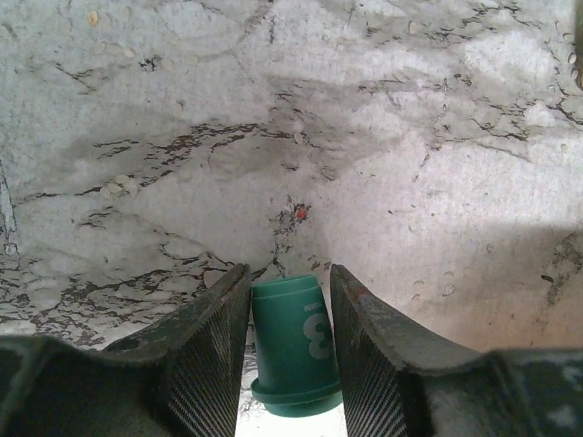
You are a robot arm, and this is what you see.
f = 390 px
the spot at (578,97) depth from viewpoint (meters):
0.170
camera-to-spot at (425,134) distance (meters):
0.161
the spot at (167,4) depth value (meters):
0.143
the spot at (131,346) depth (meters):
0.073
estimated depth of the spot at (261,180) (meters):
0.152
